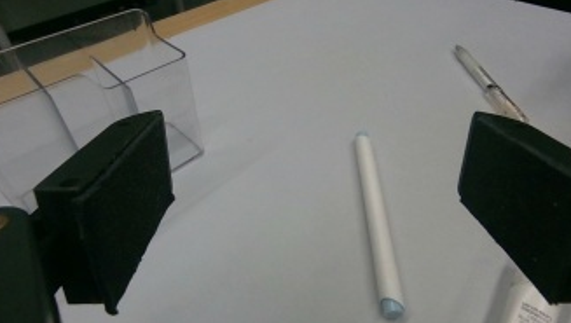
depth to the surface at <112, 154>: 78 millimetres
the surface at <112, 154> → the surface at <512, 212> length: 89 millimetres
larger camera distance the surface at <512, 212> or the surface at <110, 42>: the surface at <110, 42>
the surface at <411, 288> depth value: 219 millimetres
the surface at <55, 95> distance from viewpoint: 201 millimetres
